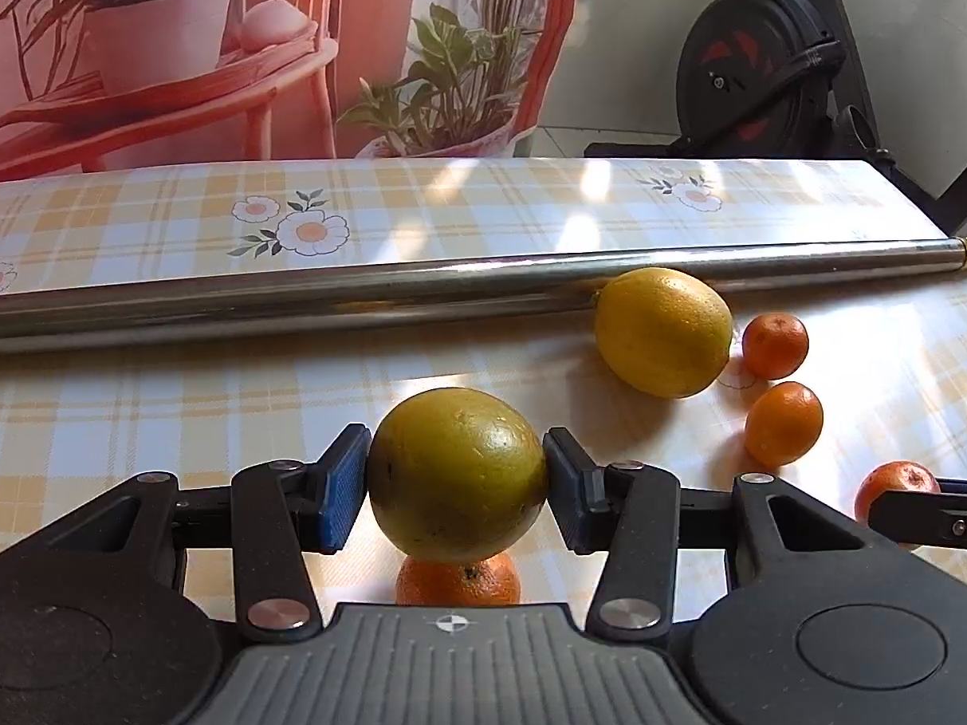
### Assess: is the greenish-yellow citrus too wide for a finger spread of 0.02 m? Yes or no?
Yes

### Hey, the place where the greenish-yellow citrus at (457, 474) is: how would the small orange at (459, 581) have to move to get there, in the camera's left/right, up/down and forward/back?
Left: 0.001 m; up: 0.045 m; back: 0.037 m

